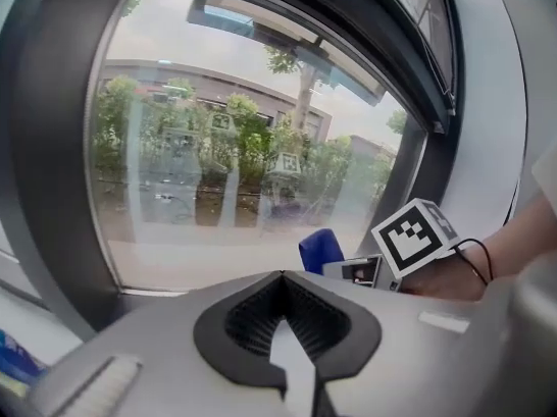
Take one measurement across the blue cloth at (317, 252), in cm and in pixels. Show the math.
Actual span ≈ 7.0 cm
Edges: (302, 260), (338, 243)
Apparent span = √((338 - 302)² + (260 - 243)²) = 40 px
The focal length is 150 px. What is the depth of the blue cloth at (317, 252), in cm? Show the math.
Depth = focal length · actual span / apparent span = 150 · 7.0 / 40 = 26.2 cm
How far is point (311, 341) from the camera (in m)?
0.07
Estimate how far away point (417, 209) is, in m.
0.14
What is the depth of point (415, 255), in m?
0.12
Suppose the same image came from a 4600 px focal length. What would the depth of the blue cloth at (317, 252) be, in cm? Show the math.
Depth = focal length · actual span / apparent span = 4600 · 7.0 / 40 = 805.0 cm
